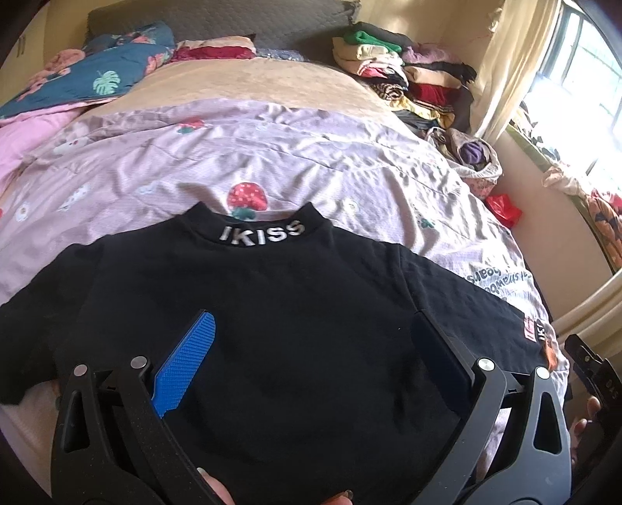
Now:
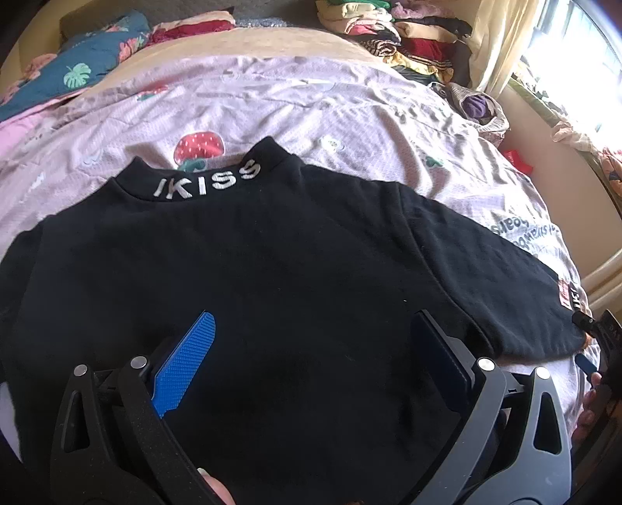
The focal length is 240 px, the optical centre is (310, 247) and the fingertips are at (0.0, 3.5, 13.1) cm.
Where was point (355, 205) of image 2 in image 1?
[368, 260]
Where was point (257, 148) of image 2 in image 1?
[301, 211]
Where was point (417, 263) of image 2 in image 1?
[408, 303]
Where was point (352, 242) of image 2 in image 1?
[366, 288]
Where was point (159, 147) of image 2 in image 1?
[214, 192]
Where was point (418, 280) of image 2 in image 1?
[408, 315]
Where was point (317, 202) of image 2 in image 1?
[343, 258]
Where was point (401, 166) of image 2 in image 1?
[402, 228]
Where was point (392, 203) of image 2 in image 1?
[394, 260]
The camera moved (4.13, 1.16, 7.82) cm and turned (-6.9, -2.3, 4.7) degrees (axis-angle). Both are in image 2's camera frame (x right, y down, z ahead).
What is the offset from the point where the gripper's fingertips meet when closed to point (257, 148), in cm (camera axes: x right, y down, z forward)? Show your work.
Same point in image 1: (301, 211)
Lens distortion: too large to triangulate
Estimated depth: about 19.6 cm
Right of the camera: about -4.7 cm
Down from the camera: about -8.8 cm
From the fingertips = (right, down, depth) - fingertips = (-4.7, -8.8, 19.6) - (0.0, 3.5, 13.1) = (-4.7, -12.3, 6.5) cm
Is that point where the fingertips would close? no
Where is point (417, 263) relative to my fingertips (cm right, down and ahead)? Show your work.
Same point in image 1: (408, 303)
Lens distortion: small
With the camera's turn undone = (408, 303) rotated by (6.9, 2.3, -4.7) degrees = (421, 265)
Shift in x = 421 - 417 = 4 px, too small to triangulate
Estimated depth: about 16.3 cm
Right of the camera: about 7.8 cm
Down from the camera: about 1.2 cm
From the fingertips = (right, down, depth) - fingertips = (7.8, 1.2, 16.3) - (0.0, 3.5, 13.1) = (7.8, -2.3, 3.2) cm
Is that point where the fingertips would close? no
